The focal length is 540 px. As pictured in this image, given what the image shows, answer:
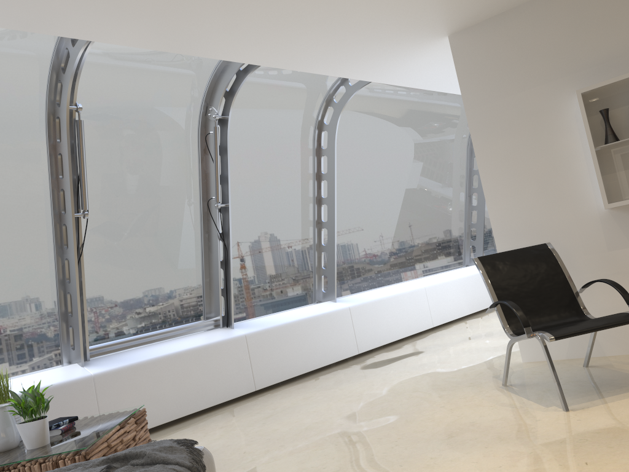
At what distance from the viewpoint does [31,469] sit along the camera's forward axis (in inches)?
111

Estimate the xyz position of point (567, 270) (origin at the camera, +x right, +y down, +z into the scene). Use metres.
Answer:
(2.03, 0.27, 4.36)

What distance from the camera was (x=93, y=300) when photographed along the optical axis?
4.97 meters

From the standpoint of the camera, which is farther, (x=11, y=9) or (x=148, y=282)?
(x=148, y=282)

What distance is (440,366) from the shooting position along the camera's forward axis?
511cm

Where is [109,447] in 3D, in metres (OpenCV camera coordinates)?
(-1.16, 1.19, 3.06)

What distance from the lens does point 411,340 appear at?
7.17 metres

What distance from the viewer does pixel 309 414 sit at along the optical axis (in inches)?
169

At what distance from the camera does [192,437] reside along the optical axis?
433 cm

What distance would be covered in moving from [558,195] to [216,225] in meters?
3.19

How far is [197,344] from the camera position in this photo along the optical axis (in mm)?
5215

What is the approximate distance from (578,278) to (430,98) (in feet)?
13.2

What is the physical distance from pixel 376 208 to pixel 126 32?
4.57m

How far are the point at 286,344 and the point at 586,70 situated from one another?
3.80 metres

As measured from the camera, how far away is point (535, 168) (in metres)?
4.46

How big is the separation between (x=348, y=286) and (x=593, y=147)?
3878mm

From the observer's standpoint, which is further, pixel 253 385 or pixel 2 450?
pixel 253 385

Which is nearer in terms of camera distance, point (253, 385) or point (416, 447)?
point (416, 447)

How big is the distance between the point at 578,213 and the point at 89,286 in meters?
4.22

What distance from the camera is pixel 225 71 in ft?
17.1

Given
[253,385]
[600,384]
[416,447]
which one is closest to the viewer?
[416,447]

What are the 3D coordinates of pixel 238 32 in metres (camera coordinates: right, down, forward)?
(-0.55, -1.48, 3.97)

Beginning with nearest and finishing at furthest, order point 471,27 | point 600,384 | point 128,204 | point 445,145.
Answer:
point 600,384, point 471,27, point 128,204, point 445,145
